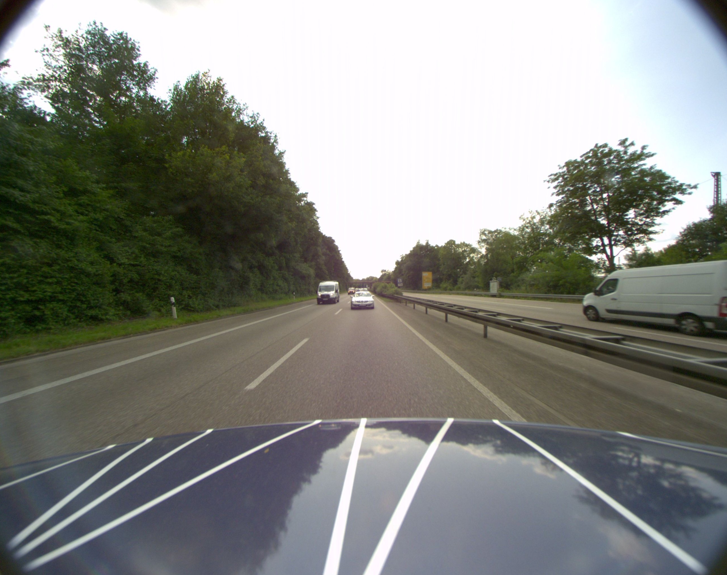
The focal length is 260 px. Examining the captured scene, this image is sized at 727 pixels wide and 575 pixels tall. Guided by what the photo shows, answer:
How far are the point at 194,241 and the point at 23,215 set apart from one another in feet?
32.2

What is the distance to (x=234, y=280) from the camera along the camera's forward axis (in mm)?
23580

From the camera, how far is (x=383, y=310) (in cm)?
1867

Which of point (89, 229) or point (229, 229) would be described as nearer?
point (89, 229)

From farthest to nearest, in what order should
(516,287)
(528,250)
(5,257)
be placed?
(528,250), (516,287), (5,257)

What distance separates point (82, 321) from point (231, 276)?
1349 cm

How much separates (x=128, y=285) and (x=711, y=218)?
57.4 metres

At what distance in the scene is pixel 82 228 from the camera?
1035cm

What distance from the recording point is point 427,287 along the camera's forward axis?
3137 inches

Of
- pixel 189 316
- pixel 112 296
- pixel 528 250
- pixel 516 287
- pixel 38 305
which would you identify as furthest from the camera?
pixel 528 250

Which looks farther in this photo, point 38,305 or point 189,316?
point 189,316

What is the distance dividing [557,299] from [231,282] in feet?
106

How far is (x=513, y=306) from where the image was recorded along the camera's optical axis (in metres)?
23.4

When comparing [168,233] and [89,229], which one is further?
[168,233]

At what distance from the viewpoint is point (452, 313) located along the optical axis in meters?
10.1

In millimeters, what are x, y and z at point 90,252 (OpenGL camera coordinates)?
(-11336, 1420, -10688)

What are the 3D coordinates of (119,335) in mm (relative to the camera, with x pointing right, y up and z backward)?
(-8821, -1736, -9271)

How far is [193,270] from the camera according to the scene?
1845 cm

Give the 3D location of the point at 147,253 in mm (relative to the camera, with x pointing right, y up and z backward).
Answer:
(-11520, 1790, -13699)

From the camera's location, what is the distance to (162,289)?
566 inches

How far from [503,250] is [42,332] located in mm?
50803

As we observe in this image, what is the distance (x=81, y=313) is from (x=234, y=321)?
230 inches

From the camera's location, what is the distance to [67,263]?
952 centimetres
